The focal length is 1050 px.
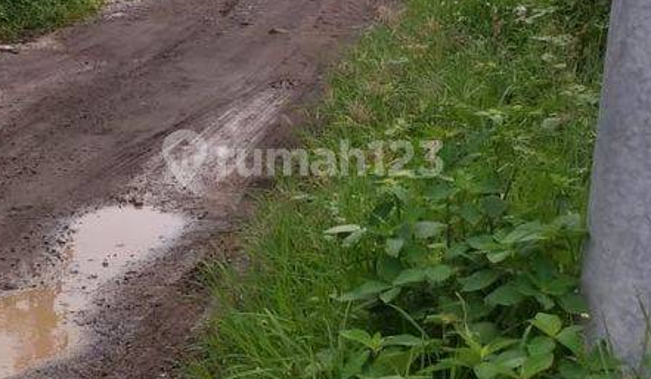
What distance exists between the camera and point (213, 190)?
5784mm

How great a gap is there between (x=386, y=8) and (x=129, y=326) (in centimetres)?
673

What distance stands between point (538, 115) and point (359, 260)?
199 cm

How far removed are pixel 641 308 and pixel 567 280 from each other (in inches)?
12.0

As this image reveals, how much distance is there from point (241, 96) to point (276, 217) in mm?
3183

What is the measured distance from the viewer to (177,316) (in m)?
4.27

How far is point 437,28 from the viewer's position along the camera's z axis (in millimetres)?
8018

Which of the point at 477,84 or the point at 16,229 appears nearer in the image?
the point at 16,229

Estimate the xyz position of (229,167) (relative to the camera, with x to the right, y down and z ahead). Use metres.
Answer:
(-0.56, -0.13, 6.13)

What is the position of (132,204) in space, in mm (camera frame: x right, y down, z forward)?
(-1027, 78, 5585)

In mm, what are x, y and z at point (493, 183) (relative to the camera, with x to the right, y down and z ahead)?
(542, -19, 3410)

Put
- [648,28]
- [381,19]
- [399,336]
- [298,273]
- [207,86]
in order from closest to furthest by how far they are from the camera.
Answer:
[648,28], [399,336], [298,273], [207,86], [381,19]

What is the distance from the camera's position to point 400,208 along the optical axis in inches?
138

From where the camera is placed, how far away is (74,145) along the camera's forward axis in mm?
6474

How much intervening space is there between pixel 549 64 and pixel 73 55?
172 inches

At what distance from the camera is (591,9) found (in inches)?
302

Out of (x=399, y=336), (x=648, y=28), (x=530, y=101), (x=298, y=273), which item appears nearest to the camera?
(x=648, y=28)

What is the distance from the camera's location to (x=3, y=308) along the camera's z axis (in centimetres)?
437

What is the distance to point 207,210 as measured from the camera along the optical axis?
18.1 ft

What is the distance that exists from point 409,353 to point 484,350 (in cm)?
27

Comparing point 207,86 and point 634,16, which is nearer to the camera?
point 634,16

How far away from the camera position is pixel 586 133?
16.0 feet

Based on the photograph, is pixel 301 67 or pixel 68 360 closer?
pixel 68 360
